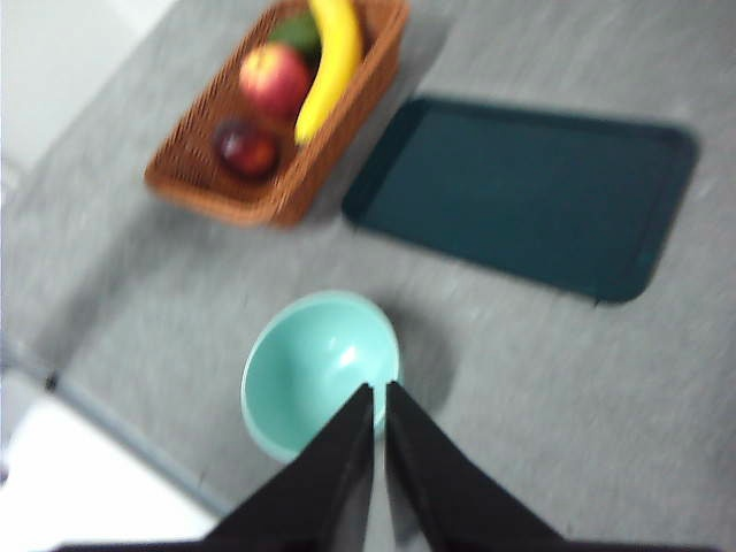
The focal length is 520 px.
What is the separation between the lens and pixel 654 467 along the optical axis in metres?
0.31

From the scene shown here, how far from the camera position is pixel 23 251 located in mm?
654

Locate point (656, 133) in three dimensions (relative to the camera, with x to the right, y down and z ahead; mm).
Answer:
(217, -110, 406)

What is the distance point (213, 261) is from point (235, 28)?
0.39 meters

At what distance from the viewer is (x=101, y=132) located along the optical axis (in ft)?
2.37

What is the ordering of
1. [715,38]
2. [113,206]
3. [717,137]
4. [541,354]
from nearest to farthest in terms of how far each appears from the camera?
[541,354] < [717,137] < [715,38] < [113,206]

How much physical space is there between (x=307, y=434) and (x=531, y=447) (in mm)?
155

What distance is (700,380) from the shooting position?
32.2 cm

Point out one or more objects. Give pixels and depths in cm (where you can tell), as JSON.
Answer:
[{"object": "dark maroon plum", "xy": [248, 146], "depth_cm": 50.9}, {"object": "dark tray", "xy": [523, 191], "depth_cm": 42.7}, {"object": "teal bowl", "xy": [320, 368], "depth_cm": 41.6}, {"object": "brown wicker basket", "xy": [275, 191]}, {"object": "green fruit", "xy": [297, 32], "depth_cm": 54.5}]

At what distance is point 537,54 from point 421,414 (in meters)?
0.48

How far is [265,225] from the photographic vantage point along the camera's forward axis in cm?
52.3

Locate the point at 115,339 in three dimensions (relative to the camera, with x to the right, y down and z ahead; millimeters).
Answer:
(-262, 66, 523)

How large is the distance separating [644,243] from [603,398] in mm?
116

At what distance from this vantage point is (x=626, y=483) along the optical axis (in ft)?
1.02

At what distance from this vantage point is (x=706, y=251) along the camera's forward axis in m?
0.36

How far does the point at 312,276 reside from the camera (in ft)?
1.54

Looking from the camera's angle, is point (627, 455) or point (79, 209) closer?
point (627, 455)

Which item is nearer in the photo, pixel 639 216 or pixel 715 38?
pixel 639 216
